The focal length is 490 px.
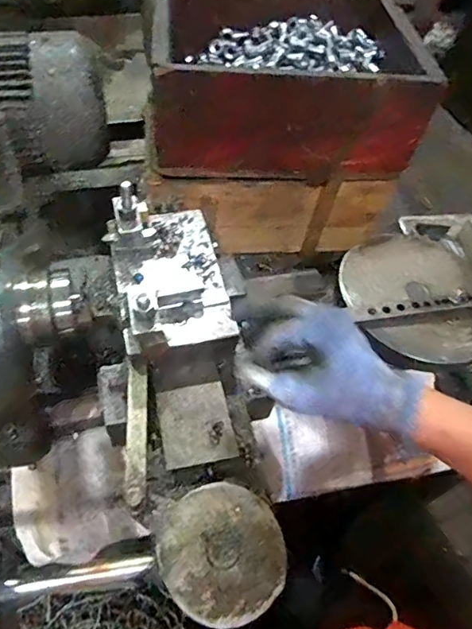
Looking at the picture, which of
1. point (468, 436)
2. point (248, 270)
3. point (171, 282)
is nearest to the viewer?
point (468, 436)

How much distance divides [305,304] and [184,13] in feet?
1.755

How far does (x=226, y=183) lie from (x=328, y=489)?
0.415 m

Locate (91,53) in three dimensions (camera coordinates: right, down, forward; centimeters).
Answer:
(-19.7, -35.6, 62.7)

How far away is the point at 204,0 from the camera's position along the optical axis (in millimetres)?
688

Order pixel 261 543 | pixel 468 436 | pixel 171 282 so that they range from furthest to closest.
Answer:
pixel 171 282 > pixel 261 543 > pixel 468 436

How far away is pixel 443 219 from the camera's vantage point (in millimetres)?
855

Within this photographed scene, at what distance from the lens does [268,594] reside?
1.340 feet

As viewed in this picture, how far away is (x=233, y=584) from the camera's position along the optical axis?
0.409 meters

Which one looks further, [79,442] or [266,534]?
[79,442]

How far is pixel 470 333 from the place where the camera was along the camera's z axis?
0.607m

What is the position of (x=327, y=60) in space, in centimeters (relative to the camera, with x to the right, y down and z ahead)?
(12.7, -35.5, 66.9)

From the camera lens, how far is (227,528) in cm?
42.9

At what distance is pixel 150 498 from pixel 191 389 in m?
0.112

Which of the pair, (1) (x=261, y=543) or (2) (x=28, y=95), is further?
(2) (x=28, y=95)

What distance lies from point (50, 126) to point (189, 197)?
0.693ft

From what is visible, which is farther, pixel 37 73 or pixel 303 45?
pixel 303 45

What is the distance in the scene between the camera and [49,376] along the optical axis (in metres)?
0.554

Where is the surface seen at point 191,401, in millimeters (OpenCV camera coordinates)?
(-45, 84, 499)

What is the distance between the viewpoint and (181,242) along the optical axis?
1.816ft

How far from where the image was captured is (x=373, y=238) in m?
0.806

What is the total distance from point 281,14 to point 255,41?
5.8 centimetres

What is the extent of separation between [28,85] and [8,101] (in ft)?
0.108
